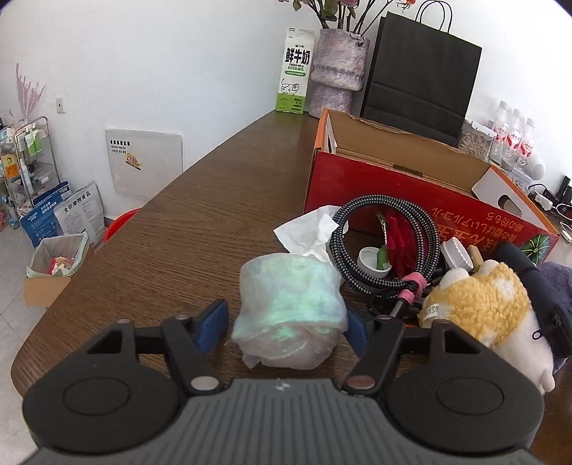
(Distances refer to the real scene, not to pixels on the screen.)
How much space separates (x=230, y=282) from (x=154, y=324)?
62 mm

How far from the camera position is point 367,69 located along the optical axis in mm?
556

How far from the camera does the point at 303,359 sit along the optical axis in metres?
0.120

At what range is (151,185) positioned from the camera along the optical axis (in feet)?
3.295

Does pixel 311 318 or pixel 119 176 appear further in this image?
pixel 119 176

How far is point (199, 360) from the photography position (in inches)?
2.75

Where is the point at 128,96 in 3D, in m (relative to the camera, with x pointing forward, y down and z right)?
(0.785, -0.543, -0.590)

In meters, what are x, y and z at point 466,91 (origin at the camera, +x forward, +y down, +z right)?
(0.451, -0.353, 0.435)

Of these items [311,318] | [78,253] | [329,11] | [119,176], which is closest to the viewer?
[311,318]

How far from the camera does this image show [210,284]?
18.2 centimetres

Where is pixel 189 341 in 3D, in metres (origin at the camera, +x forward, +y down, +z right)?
(0.080, 0.034, -0.031)

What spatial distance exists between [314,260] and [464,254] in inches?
6.80

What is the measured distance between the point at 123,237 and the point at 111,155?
104.6cm

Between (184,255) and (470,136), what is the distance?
697mm

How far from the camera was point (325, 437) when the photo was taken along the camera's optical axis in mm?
41

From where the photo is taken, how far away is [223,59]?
0.659 meters

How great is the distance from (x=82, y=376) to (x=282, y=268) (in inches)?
3.85

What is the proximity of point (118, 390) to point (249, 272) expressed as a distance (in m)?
0.088

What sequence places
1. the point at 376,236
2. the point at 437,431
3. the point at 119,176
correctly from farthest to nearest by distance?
the point at 119,176
the point at 376,236
the point at 437,431

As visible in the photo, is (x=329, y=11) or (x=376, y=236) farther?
(x=329, y=11)

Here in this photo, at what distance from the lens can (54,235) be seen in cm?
87.8

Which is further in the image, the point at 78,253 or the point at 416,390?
the point at 78,253

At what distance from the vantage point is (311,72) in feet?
1.845
